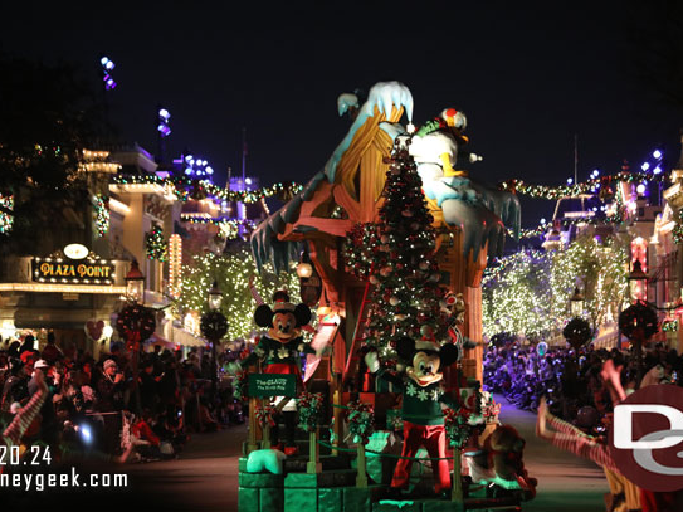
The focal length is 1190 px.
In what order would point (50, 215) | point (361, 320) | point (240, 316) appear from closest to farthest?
point (361, 320), point (50, 215), point (240, 316)

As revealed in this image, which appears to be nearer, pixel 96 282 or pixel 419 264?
pixel 419 264

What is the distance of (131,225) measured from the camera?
53129 millimetres

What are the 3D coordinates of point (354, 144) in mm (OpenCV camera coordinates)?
(208, -1853, 19640)

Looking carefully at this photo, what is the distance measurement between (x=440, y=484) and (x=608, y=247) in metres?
58.0

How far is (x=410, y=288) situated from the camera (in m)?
16.2

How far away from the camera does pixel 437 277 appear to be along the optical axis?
53.9 ft

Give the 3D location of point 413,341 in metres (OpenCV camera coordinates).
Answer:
(0.81, 0.96, 13.38)

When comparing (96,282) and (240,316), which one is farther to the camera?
(240,316)

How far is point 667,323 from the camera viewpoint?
40896 mm

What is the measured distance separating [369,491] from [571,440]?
3.90 metres

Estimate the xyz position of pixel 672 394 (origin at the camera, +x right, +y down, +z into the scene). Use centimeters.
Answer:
(241, 101, 862)

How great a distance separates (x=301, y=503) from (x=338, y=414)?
2.68m

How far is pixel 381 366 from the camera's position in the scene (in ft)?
49.9

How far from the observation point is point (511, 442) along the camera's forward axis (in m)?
12.3

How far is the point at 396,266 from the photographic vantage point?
16388 mm

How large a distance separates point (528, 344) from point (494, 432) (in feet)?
186

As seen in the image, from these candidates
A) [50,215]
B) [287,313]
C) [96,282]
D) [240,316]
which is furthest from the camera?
[240,316]

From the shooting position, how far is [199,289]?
204 feet

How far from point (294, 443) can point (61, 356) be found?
8.20m

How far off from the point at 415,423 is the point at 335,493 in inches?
47.3

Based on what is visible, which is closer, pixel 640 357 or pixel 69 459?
pixel 69 459

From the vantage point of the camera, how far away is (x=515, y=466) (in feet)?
40.7
